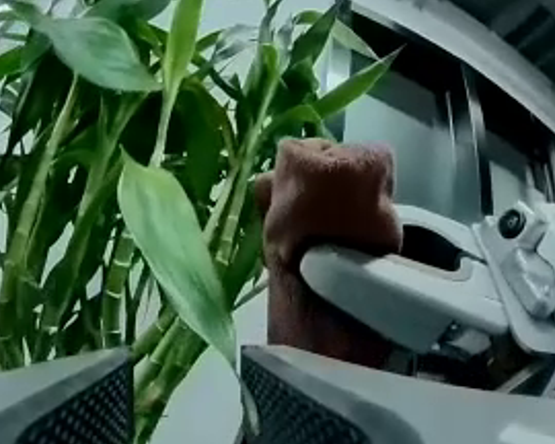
For the surface at (282,95) versus the surface at (368,1), the deeper object is the surface at (368,1).
Weighing the surface at (75,146) against the surface at (239,101) for camera distance, the nearer is the surface at (75,146).
For the surface at (379,157) versus the surface at (449,266), the deeper object is the surface at (449,266).
Measured from the camera, the surface at (461,42) is 1527 mm away.
